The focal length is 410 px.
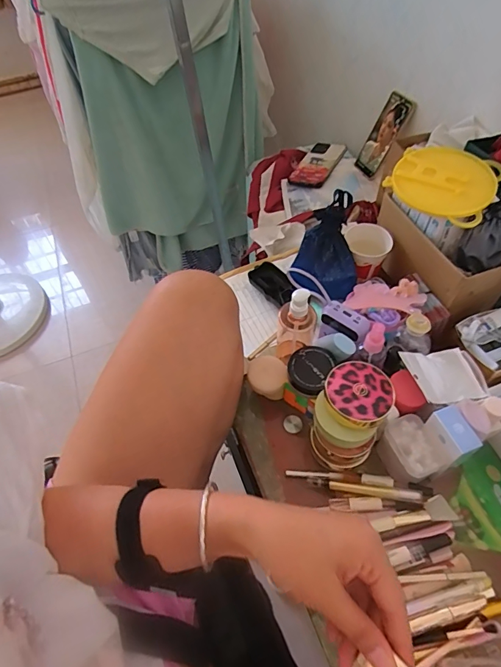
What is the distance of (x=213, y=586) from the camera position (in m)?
0.716

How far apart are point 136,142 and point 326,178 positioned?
1.602ft

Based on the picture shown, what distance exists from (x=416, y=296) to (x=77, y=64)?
31.83 inches

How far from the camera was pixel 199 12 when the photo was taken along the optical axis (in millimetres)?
787

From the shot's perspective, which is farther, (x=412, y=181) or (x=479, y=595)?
(x=412, y=181)

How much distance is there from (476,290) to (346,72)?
68.7 centimetres

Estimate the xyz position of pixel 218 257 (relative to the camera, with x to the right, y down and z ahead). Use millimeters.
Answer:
(-106, -251, 1335)

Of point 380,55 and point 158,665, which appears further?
point 380,55

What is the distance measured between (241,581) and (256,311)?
471 mm

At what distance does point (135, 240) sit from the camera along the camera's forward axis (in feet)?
3.947

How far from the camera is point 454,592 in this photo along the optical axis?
435 millimetres

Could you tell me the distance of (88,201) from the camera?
43.88 inches

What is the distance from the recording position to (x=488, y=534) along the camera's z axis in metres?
0.487

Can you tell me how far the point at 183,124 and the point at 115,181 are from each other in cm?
25.4

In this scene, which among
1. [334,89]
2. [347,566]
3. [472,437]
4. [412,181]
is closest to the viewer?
[347,566]

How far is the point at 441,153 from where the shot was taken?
57.8cm

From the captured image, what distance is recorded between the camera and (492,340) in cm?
54.4

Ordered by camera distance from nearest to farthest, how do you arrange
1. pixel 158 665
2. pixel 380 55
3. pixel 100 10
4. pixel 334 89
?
pixel 158 665
pixel 100 10
pixel 380 55
pixel 334 89

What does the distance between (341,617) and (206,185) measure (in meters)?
1.021

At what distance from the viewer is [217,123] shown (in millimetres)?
997

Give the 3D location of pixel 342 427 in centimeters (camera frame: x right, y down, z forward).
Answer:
(10.2, 10.5, 46.6)

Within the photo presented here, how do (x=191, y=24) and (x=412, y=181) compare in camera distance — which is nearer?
(x=412, y=181)

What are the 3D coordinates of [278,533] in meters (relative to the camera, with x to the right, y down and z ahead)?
(0.019, 0.141, 0.296)
